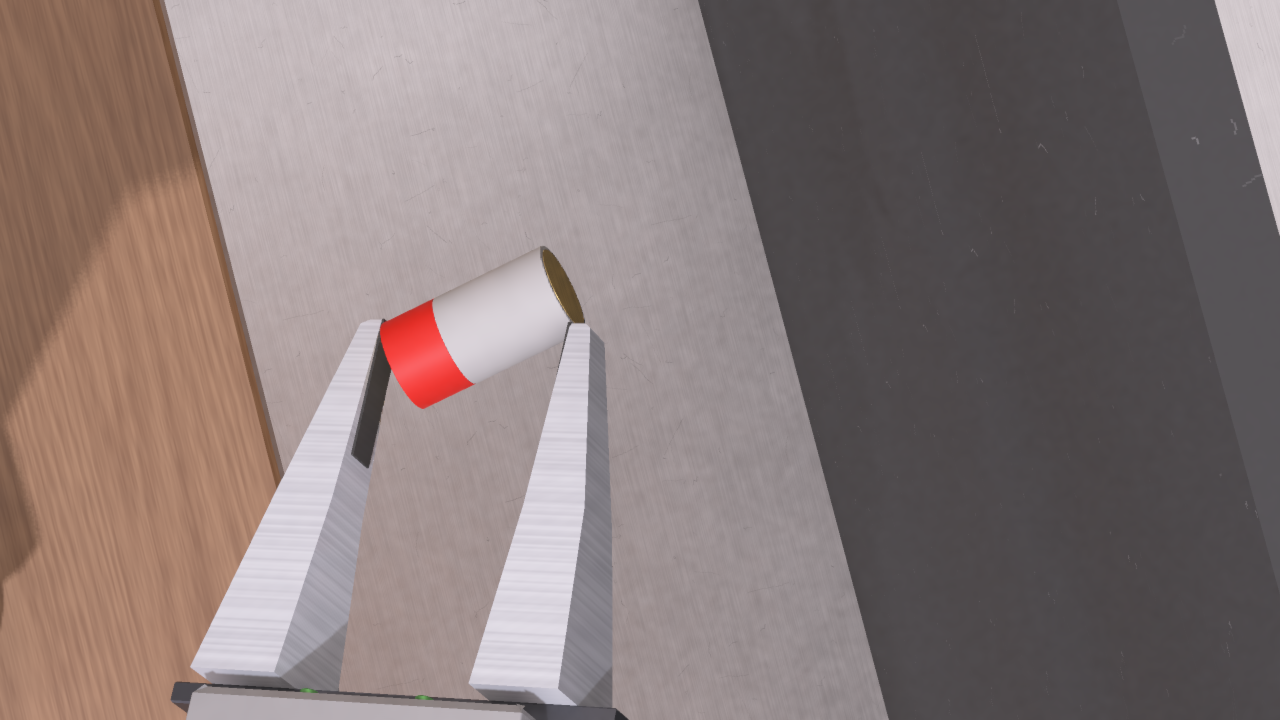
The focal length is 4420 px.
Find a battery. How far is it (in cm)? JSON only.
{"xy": [481, 327], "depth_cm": 118.8}
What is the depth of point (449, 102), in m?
2.34
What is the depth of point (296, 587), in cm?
117.4
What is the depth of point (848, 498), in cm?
218.1
